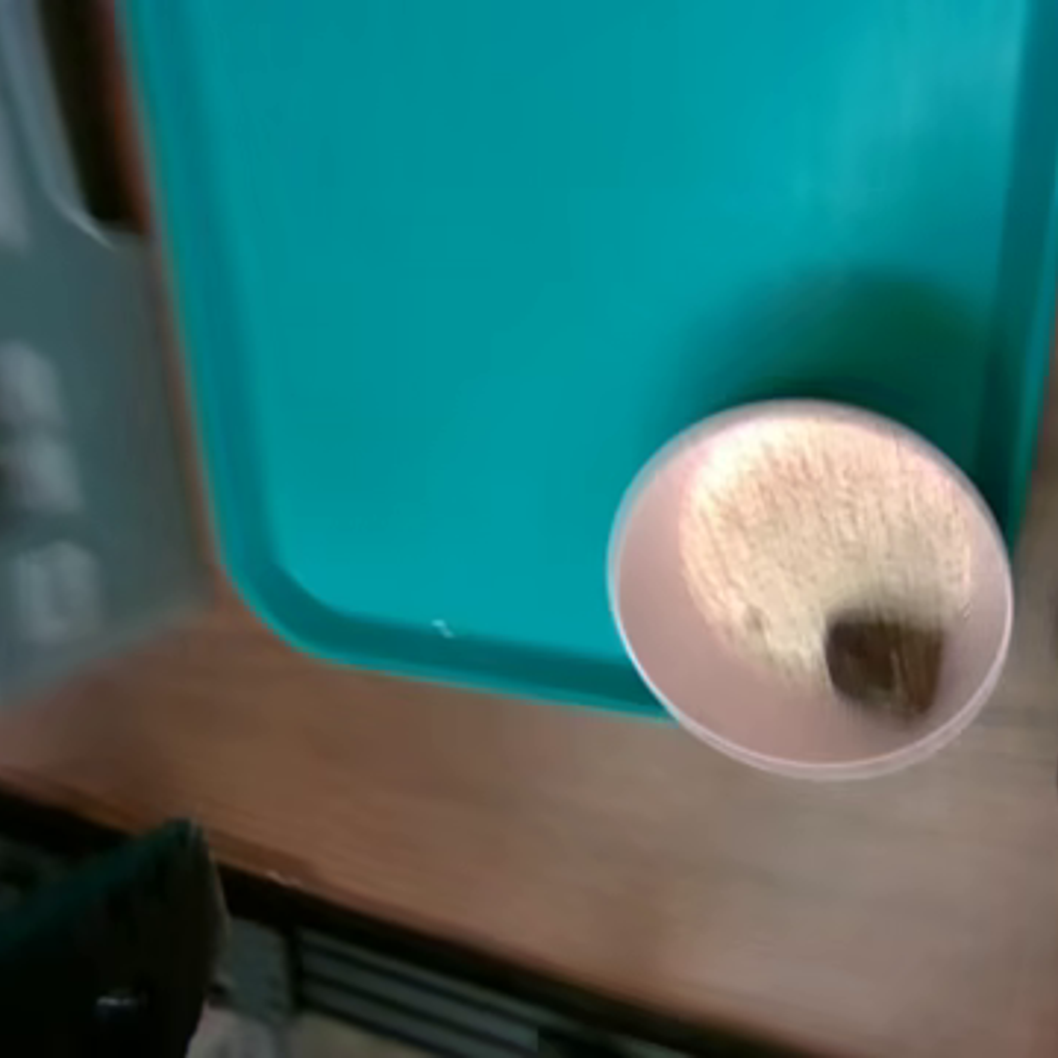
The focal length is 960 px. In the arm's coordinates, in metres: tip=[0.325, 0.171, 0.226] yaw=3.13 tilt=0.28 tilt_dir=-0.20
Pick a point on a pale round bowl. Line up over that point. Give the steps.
Pale round bowl: pixel (774, 721)
Where the gripper would land: (875, 374)
Offset right in the image ≈ -0.022 m
Offset up in the image ≈ -0.112 m
Image right, in the arm's axes = (cos(yaw), sin(yaw)) = (cos(3.13), sin(3.13)) = (-1.000, 0.012)
Image up, in the arm's axes = (-sin(yaw), cos(yaw)) = (-0.012, -1.000)
Move = offset right × image right + offset up × image up = -0.022 × (-1.000, 0.012) + (-0.112) × (-0.012, -1.000) = (0.023, 0.112) m
Target = tip + move = (0.325, 0.171) + (0.023, 0.112) = (0.348, 0.283) m
Distance to move = √(0.023² + 0.112²) = 0.114 m
Lined up before the move (within 0.02 m)? 0.114 ≥ 0.02, so no
